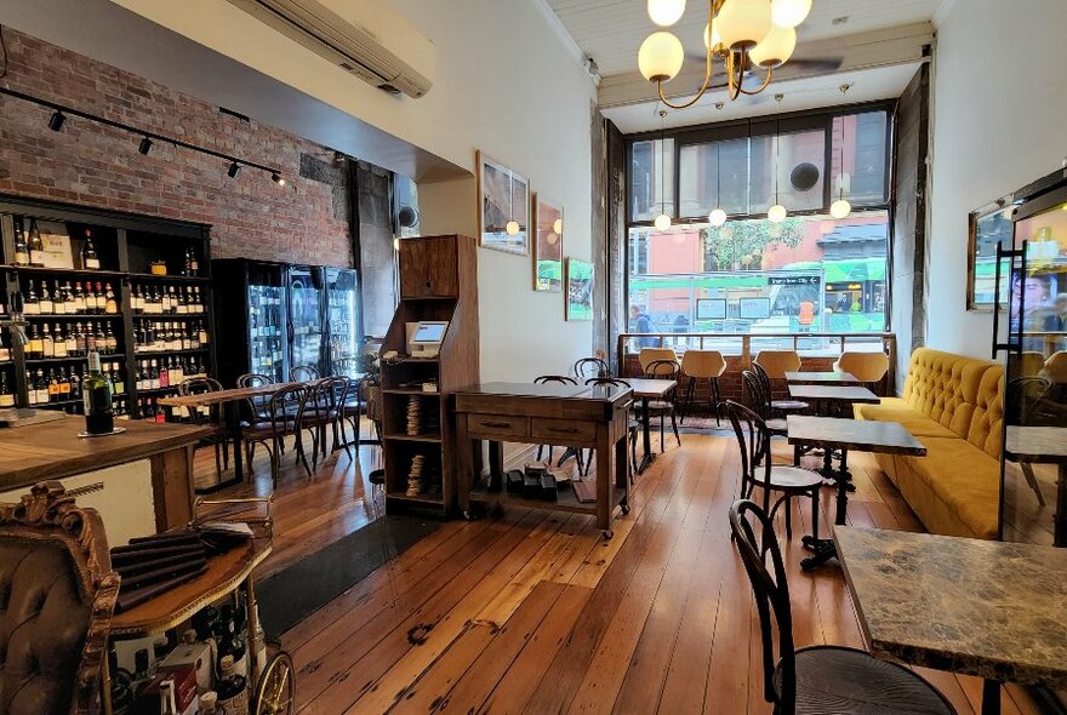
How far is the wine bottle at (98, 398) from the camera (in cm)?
203.7
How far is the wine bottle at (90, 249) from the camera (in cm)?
493.0
